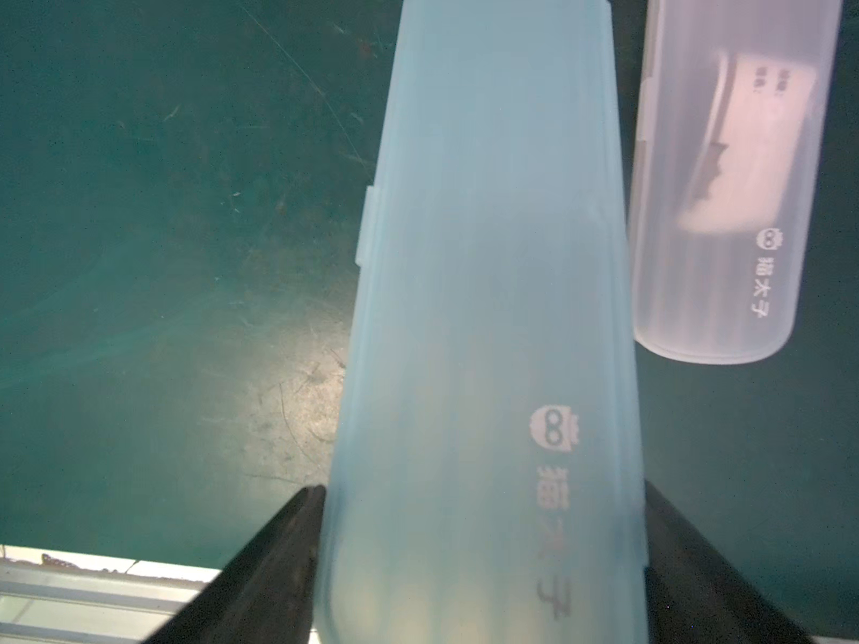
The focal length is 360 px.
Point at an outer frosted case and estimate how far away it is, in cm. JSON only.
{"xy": [736, 70], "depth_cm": 16.4}
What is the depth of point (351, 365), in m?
0.10
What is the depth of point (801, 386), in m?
0.19
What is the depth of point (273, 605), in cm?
6.8
